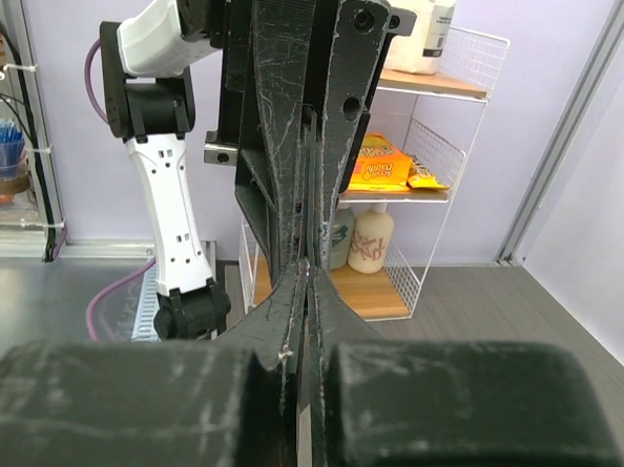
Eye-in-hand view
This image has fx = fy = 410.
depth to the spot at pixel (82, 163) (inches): 28.2
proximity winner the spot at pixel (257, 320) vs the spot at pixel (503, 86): spot at pixel (257, 320)
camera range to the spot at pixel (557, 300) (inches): 35.4
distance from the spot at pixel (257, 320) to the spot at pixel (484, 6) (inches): 31.8
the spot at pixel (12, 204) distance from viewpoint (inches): 31.8
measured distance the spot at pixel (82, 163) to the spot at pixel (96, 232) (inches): 5.6
